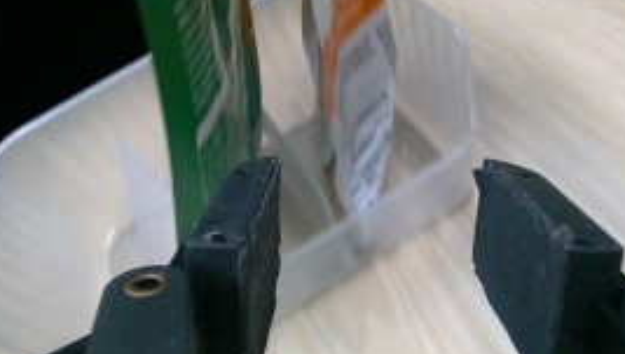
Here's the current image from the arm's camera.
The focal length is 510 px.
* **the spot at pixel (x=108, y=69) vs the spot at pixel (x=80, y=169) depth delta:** 602 mm
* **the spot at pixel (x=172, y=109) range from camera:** 150 mm
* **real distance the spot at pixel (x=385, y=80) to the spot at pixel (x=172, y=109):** 127 mm
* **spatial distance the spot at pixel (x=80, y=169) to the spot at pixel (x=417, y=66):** 209 mm
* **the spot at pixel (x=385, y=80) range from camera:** 248 mm
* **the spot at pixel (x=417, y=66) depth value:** 283 mm
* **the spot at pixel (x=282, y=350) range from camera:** 256 mm
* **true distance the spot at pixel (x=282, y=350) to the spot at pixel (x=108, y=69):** 794 mm
